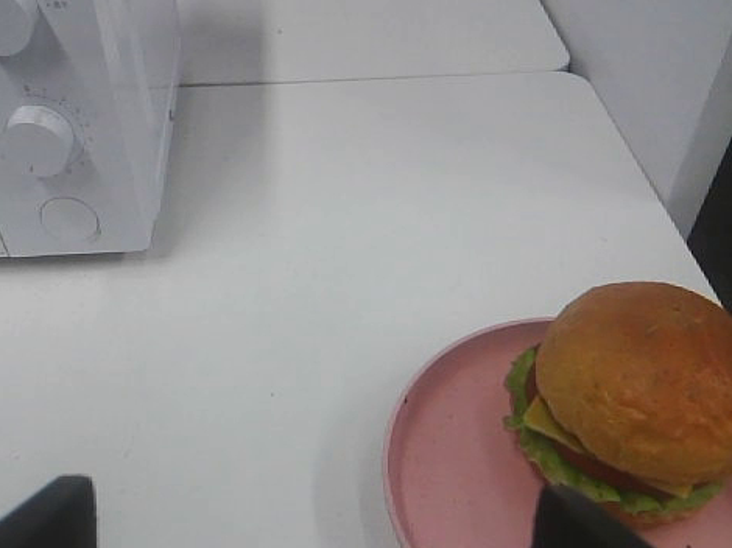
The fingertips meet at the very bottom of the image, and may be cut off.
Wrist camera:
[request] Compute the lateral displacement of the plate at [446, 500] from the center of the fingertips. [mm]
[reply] Just about 69 millimetres right.
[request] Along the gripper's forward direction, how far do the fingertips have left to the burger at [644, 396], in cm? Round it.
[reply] Approx. 20 centimetres.
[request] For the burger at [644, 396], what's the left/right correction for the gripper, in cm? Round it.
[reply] About 14 centimetres right.
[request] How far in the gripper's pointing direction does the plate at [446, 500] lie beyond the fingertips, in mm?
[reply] The plate at [446, 500]: 238 millimetres.
